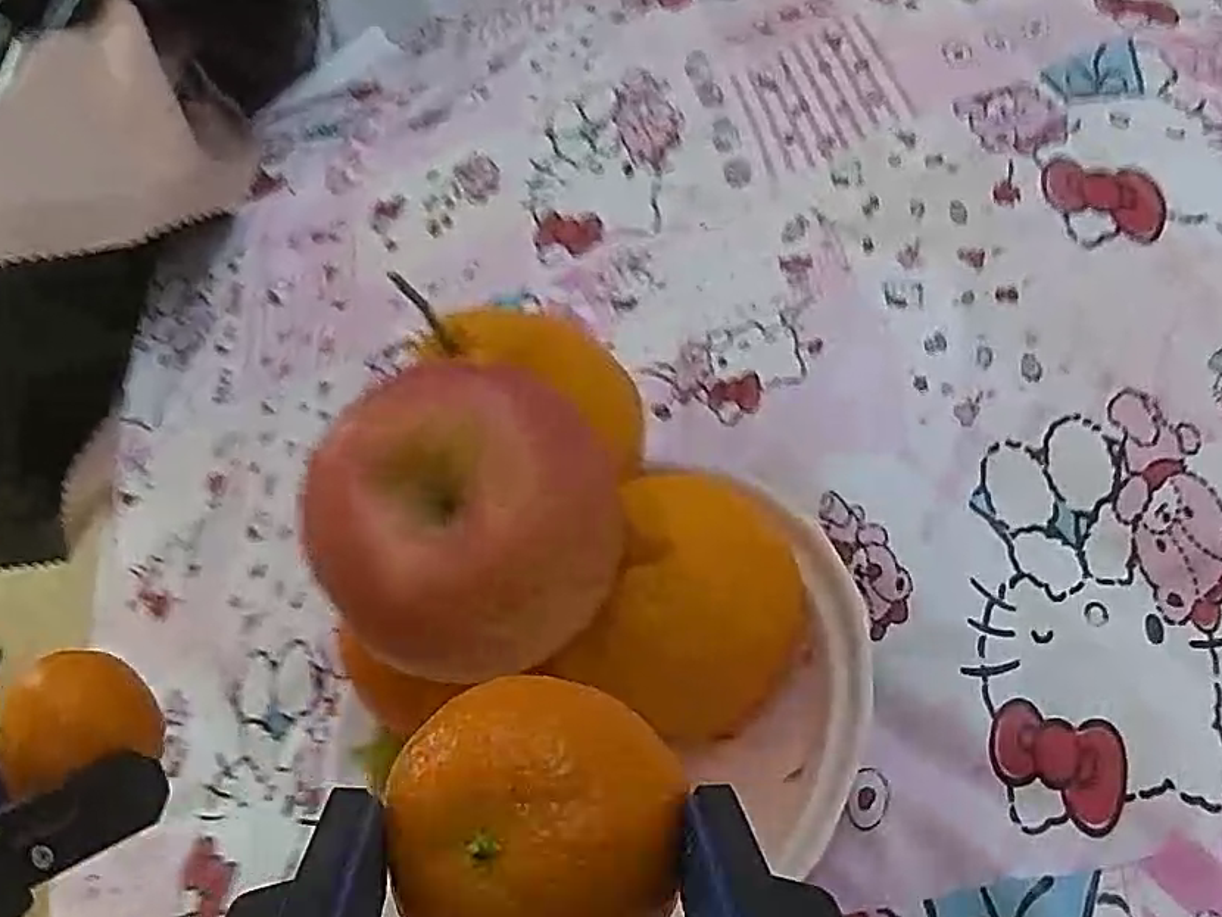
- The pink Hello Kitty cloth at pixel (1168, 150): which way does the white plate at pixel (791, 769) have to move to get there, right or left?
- right
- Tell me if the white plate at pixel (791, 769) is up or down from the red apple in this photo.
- down
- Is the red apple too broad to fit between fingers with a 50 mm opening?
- yes
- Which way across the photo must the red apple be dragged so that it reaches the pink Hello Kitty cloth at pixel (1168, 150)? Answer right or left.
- right
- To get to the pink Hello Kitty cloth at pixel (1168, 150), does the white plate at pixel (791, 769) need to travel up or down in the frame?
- up
